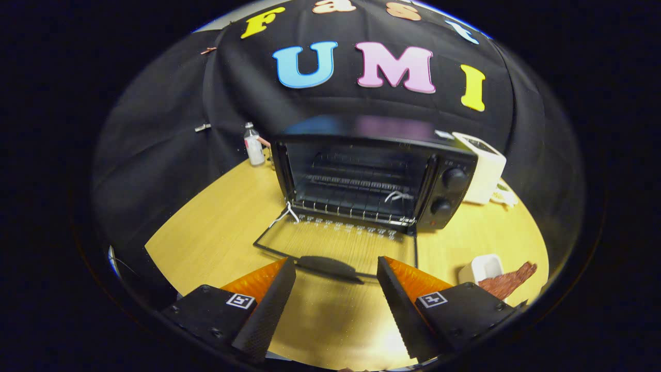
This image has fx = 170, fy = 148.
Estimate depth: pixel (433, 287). Maybe 79 millimeters.
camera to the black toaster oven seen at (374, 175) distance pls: 367 millimeters from the camera.
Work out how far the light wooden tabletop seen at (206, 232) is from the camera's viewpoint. 307 millimeters or so.
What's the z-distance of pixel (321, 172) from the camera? Approximately 381 millimeters.
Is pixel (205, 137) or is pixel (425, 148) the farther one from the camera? Pixel (205, 137) is more distant.
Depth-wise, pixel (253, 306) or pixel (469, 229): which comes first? Should be pixel (253, 306).
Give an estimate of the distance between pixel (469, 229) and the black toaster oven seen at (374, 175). Somewhere around 262 millimeters.
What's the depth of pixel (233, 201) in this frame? 409 millimeters from the camera.
